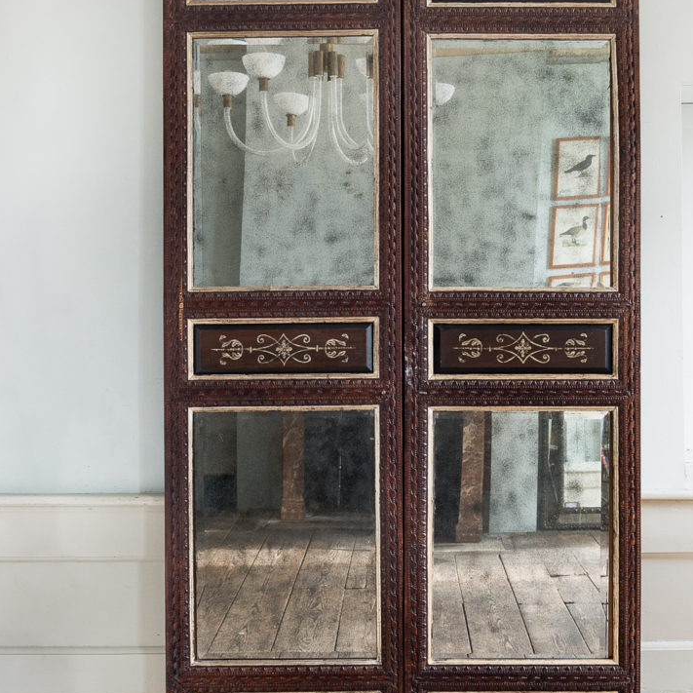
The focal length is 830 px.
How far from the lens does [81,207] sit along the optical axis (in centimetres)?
226

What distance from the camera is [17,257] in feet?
7.47

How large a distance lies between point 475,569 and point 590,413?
0.50 meters

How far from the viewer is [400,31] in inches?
83.3

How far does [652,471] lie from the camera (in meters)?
2.21

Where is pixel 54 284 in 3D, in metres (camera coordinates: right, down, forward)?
(-0.78, -0.17, 2.27)

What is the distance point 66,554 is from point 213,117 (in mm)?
1219

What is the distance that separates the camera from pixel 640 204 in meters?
2.15

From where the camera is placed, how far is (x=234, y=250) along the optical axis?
2148 mm

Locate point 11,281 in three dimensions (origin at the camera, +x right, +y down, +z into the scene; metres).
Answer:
(-0.90, -0.18, 2.28)

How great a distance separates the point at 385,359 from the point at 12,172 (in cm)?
112

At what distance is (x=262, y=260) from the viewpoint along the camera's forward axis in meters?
2.15

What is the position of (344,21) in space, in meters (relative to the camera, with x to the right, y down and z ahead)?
(0.00, -0.83, 2.11)

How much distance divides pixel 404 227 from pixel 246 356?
524 mm

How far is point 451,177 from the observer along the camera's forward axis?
2.11m

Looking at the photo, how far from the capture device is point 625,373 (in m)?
2.10

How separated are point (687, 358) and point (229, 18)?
163 cm

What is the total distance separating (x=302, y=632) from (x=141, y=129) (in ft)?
4.58
